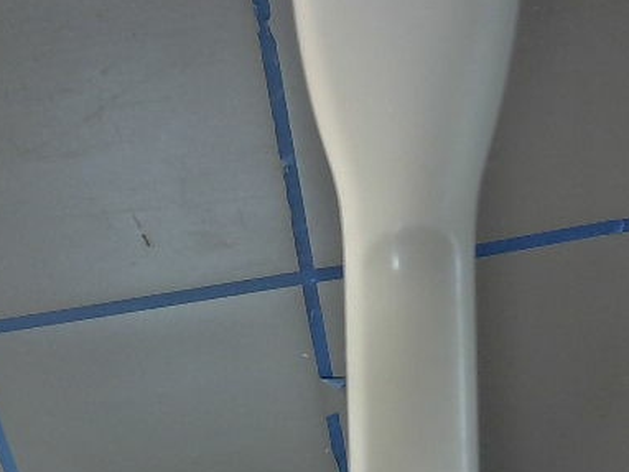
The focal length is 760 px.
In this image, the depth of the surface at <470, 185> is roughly 13.3 cm.
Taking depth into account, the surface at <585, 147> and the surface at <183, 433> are 35.0 cm apart.
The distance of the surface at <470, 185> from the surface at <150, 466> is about 49.9 cm.
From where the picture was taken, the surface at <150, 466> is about 57.2 cm away.
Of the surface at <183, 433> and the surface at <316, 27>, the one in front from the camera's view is the surface at <316, 27>.
